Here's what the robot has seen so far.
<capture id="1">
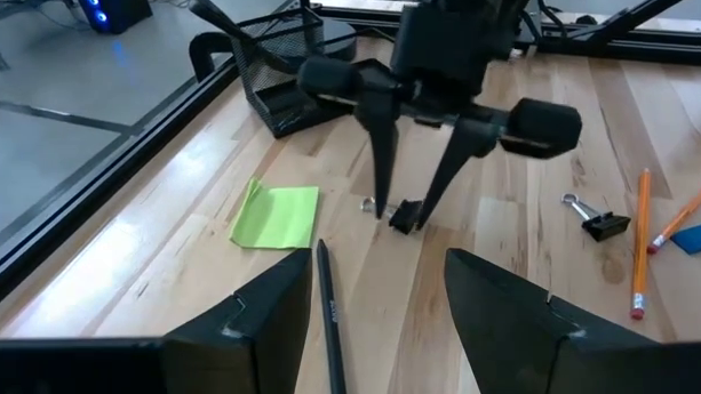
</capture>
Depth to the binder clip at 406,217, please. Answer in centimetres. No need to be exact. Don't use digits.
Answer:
thirty-four centimetres
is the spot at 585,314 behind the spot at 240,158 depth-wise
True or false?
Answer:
false
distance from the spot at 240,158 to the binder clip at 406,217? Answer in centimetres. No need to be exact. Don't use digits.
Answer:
twenty-one centimetres
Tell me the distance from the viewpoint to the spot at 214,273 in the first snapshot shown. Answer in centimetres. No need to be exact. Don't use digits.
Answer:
thirty-two centimetres
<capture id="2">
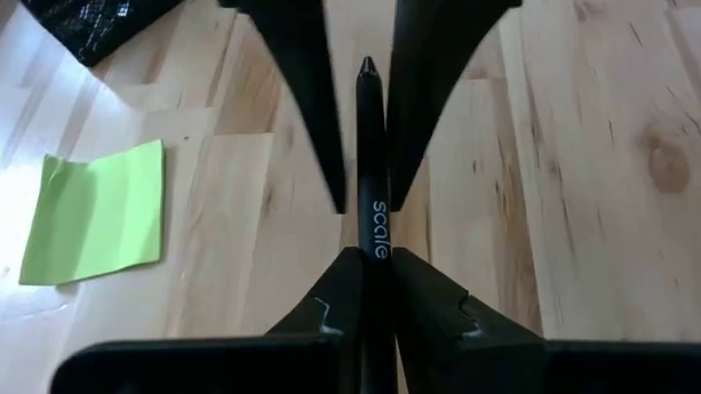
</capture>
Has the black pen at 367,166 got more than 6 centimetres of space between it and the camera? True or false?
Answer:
true
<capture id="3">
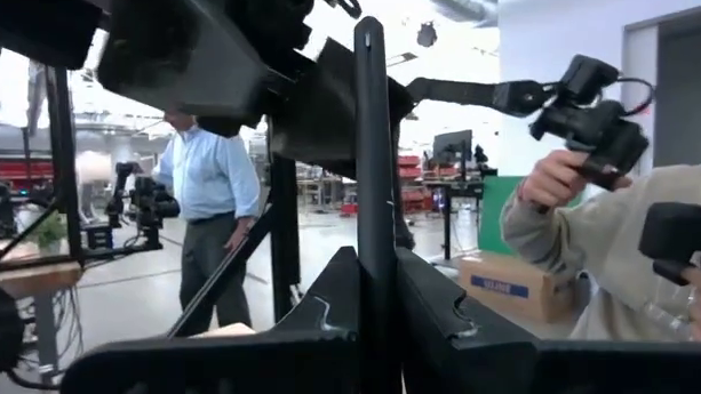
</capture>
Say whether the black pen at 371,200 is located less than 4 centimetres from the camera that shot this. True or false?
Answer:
false
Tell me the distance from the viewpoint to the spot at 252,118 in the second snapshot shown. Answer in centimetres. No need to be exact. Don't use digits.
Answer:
twenty-three centimetres
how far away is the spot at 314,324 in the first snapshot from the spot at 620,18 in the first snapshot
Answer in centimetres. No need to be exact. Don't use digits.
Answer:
fifty-nine centimetres
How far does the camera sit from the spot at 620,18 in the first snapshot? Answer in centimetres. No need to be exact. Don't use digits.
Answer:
fifty-two centimetres
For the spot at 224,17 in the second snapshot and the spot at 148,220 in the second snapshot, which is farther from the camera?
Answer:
the spot at 224,17 in the second snapshot
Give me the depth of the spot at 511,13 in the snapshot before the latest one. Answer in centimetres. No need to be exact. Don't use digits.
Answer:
twenty-three centimetres
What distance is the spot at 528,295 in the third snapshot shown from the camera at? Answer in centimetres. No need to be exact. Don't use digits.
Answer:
two hundred eighty-three centimetres
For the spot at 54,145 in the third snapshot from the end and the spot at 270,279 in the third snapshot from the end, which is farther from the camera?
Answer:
the spot at 54,145 in the third snapshot from the end
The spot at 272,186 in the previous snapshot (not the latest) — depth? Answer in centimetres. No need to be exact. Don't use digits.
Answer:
twenty centimetres
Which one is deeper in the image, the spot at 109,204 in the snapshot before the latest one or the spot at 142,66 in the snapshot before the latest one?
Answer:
the spot at 142,66 in the snapshot before the latest one
